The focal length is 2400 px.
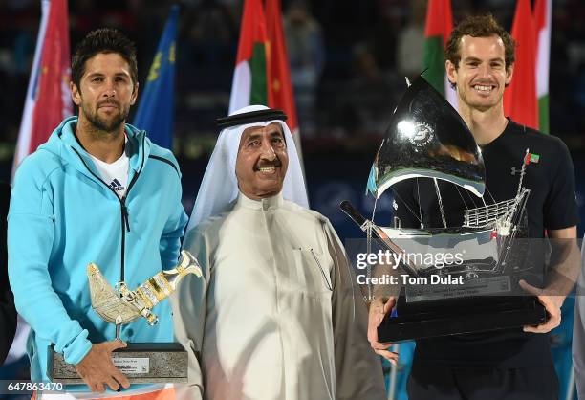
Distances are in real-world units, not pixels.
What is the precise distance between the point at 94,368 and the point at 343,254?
1090mm

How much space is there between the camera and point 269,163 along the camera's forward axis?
695cm

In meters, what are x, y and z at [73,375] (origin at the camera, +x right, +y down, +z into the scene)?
(-0.58, 0.46, 6.34)

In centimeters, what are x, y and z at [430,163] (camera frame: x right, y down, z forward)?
(38, -10, 653)

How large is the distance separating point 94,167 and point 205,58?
1013 centimetres

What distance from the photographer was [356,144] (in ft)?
47.4

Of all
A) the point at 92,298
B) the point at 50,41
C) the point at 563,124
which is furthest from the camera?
the point at 563,124

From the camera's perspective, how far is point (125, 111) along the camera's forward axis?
672cm

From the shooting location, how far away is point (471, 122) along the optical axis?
6.94 m

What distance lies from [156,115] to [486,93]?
365cm

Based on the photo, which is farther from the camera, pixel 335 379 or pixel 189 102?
pixel 189 102

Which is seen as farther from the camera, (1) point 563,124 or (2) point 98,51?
(1) point 563,124

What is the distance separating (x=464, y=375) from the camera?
6.93 metres

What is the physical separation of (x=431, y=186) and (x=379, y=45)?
10115 mm

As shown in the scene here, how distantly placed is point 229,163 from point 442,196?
70 cm

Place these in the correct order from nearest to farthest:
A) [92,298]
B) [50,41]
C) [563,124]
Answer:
[92,298]
[50,41]
[563,124]

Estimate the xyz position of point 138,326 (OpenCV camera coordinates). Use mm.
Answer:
(-427, 350, 6637)

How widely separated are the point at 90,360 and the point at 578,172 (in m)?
7.25

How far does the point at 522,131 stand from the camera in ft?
22.9

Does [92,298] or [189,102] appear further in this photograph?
[189,102]

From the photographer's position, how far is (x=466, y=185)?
6539 millimetres

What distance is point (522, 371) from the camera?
22.6 ft

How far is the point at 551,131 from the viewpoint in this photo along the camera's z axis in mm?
14570
